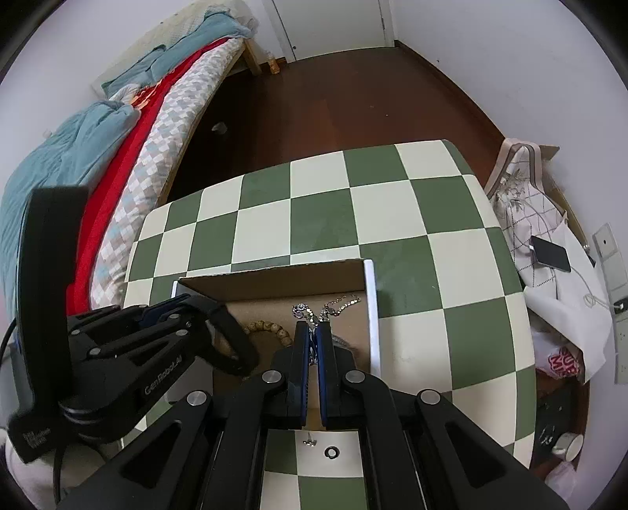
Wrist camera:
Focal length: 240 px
- Pick the nearer of the spot at pixel [378, 230] and the spot at pixel [294, 154]. Answer in a sentence.
- Weighing the spot at pixel [378, 230] against the spot at pixel [294, 154] for camera distance, the nearer is the spot at pixel [378, 230].
- Which sits closer to the camera, the spot at pixel [353, 218] or the spot at pixel [227, 161], in this frame? Answer in a sentence.
- Comparing the spot at pixel [353, 218] and the spot at pixel [227, 161], the smaller distance from the camera belongs to the spot at pixel [353, 218].
- Can you measure the spot at pixel [353, 218] to the spot at pixel [243, 446]? Answer in a sentence.
- As the crow flies, the spot at pixel [353, 218] to the spot at pixel [243, 446] is 25.1 centimetres.
- Compute the depth difference, the spot at pixel [226, 196] minus the spot at pixel [243, 446]. Answer in a sentence.
- The spot at pixel [226, 196] is farther from the camera than the spot at pixel [243, 446] by 29.0 centimetres.
- At what distance from the camera does the spot at pixel [368, 411] appear? Use a full sentence.
- The camera's distance to the spot at pixel [368, 411] comes out to 6.0 centimetres.
